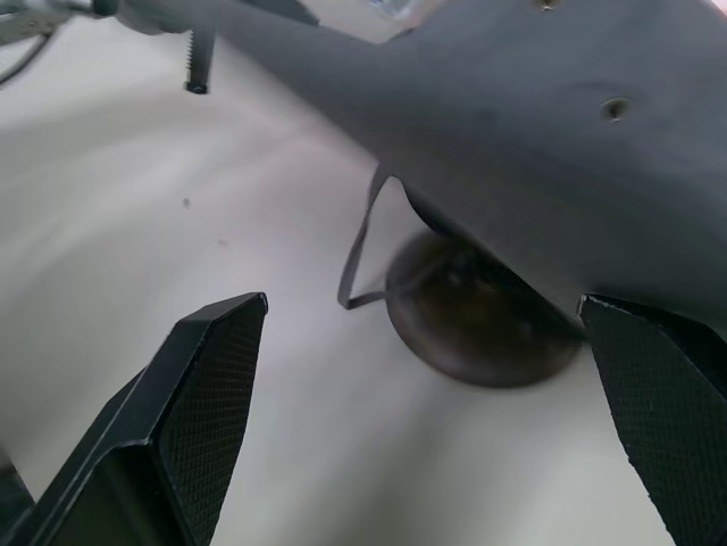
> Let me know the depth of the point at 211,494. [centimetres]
Estimated at 7.0 centimetres.
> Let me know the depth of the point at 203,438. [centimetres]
Estimated at 6.8 centimetres.
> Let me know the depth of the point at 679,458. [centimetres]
Estimated at 6.9 centimetres.
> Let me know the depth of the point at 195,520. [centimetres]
Estimated at 6.5 centimetres.
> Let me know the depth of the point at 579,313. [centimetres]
Estimated at 10.3 centimetres.
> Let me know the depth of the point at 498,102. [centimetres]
Estimated at 7.9 centimetres.
